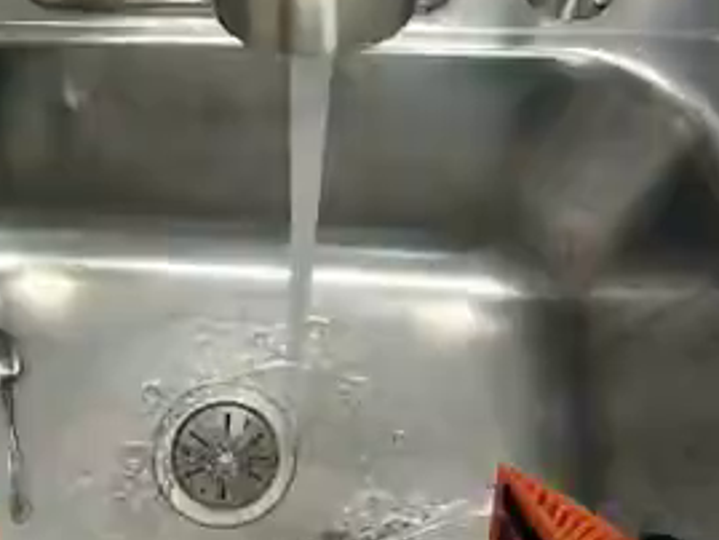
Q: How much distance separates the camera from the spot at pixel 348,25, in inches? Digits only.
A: 6.3
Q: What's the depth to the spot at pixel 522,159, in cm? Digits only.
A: 45.7
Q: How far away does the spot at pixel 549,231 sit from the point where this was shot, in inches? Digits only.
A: 19.8
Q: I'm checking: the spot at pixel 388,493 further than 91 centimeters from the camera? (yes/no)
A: no
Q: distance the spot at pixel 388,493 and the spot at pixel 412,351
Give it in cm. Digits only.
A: 11.4
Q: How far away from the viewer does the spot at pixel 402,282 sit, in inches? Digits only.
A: 21.2
